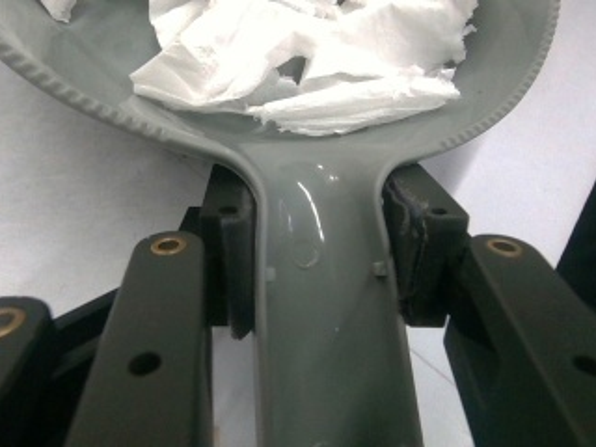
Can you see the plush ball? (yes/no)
no
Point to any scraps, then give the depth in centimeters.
(311, 56), 10.9 centimetres
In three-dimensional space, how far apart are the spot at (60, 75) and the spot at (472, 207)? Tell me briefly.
Straight line: 13.4 centimetres.
